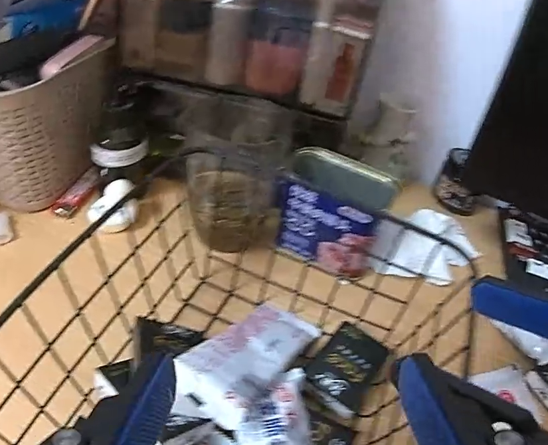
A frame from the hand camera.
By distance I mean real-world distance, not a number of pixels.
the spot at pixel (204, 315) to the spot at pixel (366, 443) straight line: 16.0cm
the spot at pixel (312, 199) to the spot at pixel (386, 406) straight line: 17.5cm
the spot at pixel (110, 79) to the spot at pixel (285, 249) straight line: 24.9cm
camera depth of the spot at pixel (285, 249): 38.5cm
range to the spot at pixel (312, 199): 33.2cm
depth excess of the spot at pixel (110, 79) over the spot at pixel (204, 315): 5.8cm
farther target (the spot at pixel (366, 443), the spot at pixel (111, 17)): the spot at pixel (111, 17)
